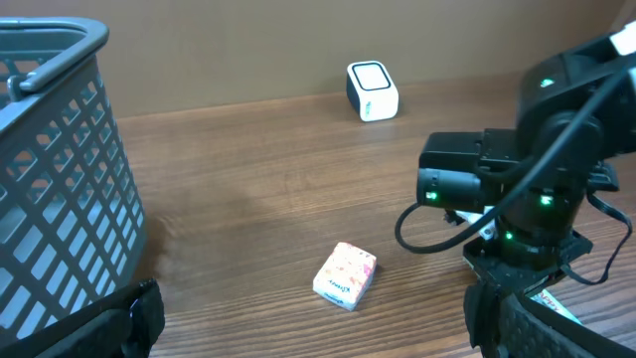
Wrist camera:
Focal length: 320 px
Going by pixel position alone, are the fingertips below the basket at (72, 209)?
Yes.

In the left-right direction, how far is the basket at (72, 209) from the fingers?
About 8.4 in to the left.

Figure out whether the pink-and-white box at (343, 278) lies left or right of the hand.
Confirmed: right.

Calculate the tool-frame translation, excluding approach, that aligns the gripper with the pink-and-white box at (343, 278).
Shift 1.2 in to the right and 8.3 in down.

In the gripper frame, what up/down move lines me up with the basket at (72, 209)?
The TCP, moving up or down in the gripper's own frame to center on the basket at (72, 209), needs to go 2.9 in down.

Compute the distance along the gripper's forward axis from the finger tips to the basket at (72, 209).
6.5 in forward.

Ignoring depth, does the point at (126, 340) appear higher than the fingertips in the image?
No.

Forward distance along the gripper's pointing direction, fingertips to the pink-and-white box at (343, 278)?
9.1 in forward.

